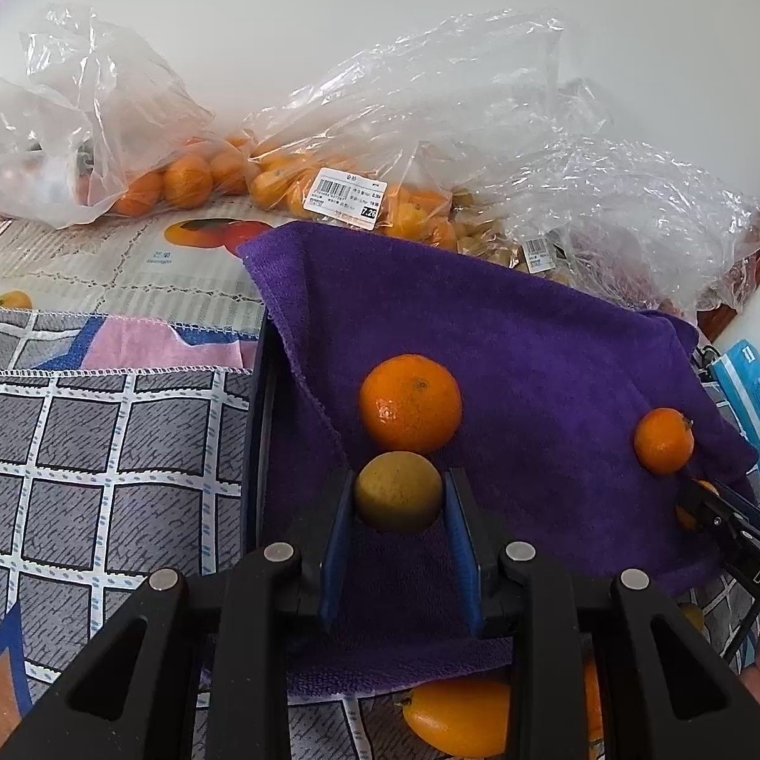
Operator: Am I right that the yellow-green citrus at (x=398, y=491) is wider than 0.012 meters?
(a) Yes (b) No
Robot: (a) Yes
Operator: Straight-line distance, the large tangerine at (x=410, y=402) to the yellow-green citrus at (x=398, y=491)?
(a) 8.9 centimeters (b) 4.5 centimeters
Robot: (b) 4.5 centimeters
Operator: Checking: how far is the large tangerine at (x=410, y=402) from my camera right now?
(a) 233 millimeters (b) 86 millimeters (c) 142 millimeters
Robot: (c) 142 millimeters
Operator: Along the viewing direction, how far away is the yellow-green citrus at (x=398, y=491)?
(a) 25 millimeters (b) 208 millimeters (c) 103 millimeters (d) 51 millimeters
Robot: (c) 103 millimeters
